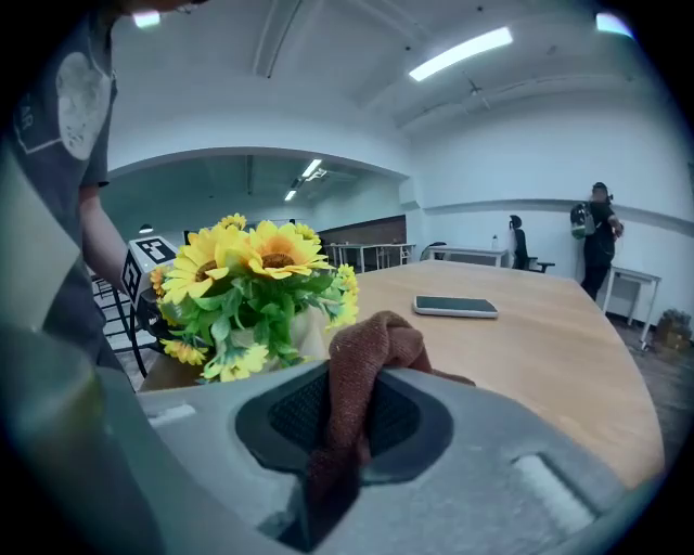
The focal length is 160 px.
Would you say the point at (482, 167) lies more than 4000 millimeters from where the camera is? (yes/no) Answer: no
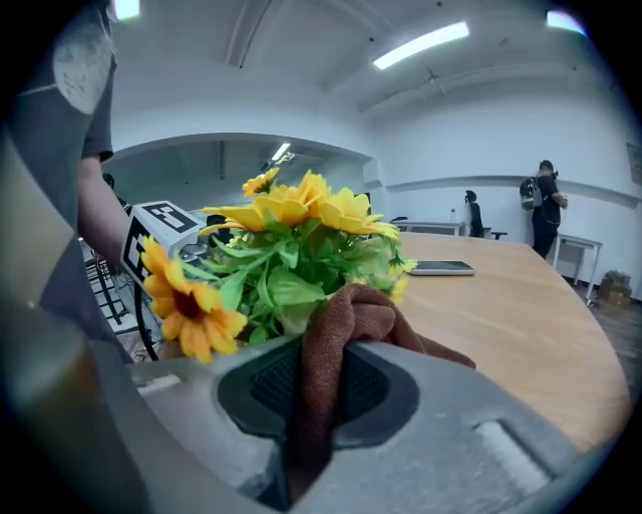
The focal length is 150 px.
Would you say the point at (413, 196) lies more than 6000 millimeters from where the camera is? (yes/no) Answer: no
